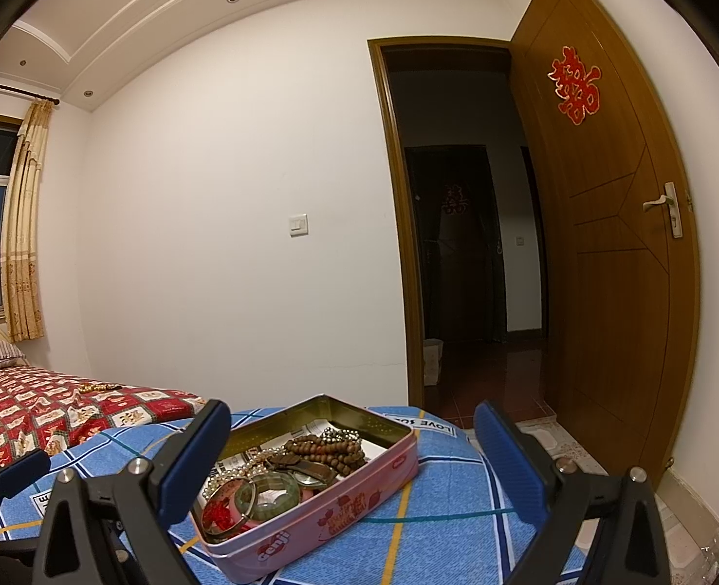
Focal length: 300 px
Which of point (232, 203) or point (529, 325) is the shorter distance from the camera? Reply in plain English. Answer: Point (232, 203), by the look of it.
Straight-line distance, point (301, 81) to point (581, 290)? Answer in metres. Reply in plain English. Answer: About 1.70 m apart.
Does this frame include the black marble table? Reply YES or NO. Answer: NO
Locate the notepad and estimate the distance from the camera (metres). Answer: I don't see a notepad.
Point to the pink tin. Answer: (338, 516)
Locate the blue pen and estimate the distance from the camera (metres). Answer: I don't see the blue pen anywhere in the frame.
